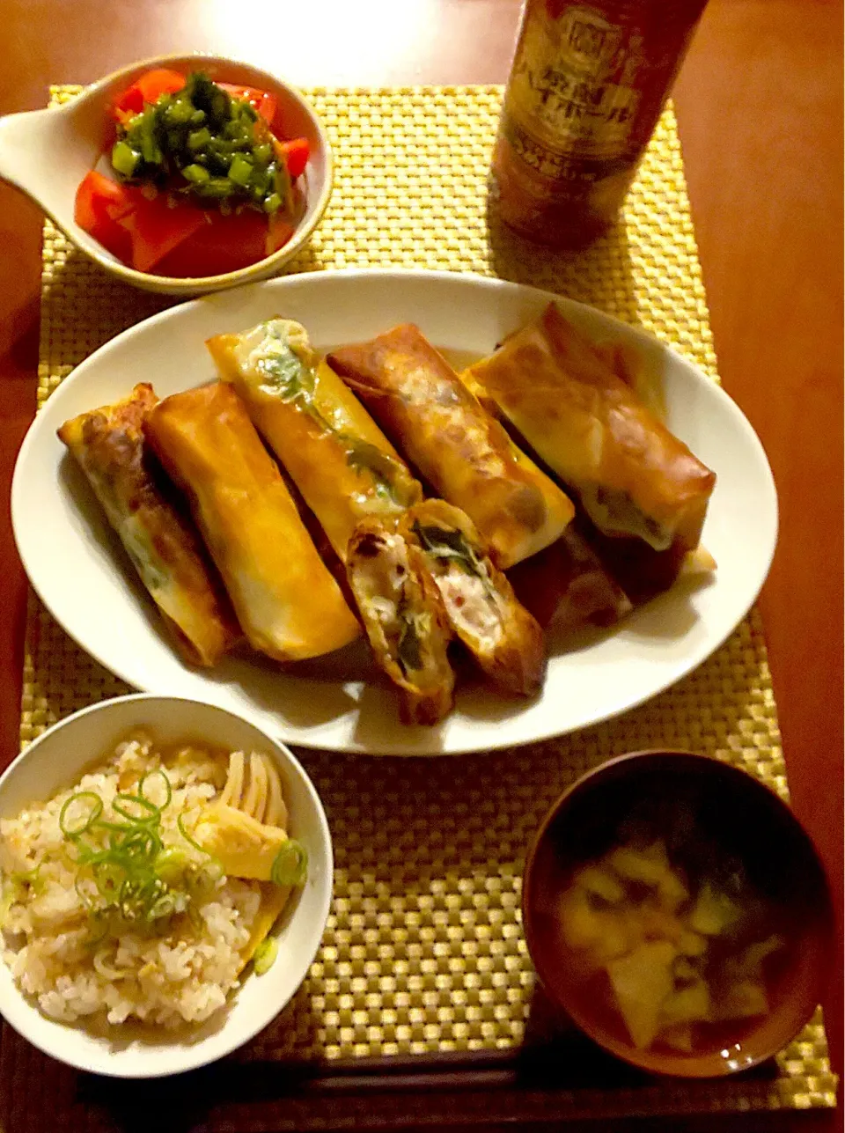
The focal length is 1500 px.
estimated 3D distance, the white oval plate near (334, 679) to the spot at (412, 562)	6 cm
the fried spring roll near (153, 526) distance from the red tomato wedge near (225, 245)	12 cm
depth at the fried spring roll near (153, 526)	55 cm
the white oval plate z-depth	55 cm
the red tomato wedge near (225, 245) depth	59 cm
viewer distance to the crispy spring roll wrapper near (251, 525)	55 cm
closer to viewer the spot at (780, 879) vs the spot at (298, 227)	The spot at (780, 879)
